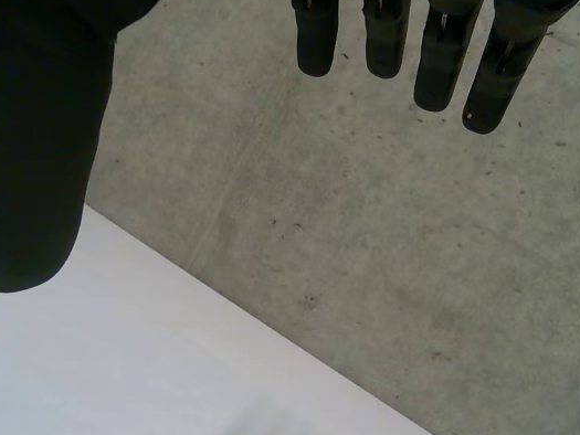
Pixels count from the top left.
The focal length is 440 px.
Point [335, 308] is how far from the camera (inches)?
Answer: 26 in
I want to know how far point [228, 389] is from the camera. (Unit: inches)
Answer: 19 in
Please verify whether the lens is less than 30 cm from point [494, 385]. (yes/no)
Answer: no
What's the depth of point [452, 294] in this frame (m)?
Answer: 0.62 m
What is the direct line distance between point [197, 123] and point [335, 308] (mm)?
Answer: 378 mm
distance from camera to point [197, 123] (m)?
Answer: 0.73 m
